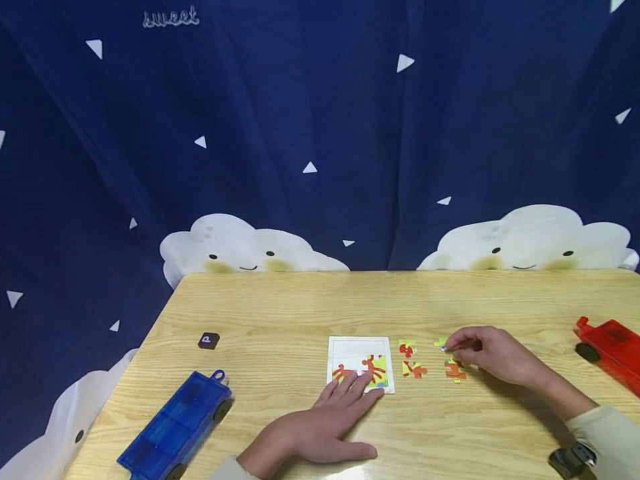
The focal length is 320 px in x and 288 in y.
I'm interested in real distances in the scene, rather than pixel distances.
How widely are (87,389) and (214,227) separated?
0.356 m

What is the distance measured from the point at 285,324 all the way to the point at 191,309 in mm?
216

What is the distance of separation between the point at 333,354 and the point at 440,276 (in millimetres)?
305

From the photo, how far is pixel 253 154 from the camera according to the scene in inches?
20.03

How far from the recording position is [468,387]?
1.638ft

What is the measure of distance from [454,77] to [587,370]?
0.531 metres

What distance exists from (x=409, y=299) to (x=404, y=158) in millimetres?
320

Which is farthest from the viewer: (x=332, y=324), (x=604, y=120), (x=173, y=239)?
(x=173, y=239)

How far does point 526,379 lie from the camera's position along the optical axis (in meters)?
0.419

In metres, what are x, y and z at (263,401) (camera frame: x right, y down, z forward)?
(-0.090, 0.287, 0.510)

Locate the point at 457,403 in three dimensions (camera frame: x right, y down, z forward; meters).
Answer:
(0.206, 0.272, 0.482)

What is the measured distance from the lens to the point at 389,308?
64.1 centimetres

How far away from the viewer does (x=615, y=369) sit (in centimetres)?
48.9

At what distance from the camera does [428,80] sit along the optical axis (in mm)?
421

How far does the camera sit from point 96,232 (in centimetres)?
53.0

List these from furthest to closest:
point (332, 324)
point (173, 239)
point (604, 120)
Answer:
point (173, 239)
point (332, 324)
point (604, 120)

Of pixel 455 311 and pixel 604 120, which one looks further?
pixel 455 311

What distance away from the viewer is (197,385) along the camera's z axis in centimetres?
49.9

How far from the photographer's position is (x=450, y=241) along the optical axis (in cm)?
65.3

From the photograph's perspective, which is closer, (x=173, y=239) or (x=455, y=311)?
(x=455, y=311)

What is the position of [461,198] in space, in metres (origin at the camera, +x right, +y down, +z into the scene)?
(0.254, -0.083, 0.575)

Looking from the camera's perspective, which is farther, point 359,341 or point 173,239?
point 173,239

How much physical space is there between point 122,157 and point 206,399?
17.82 inches
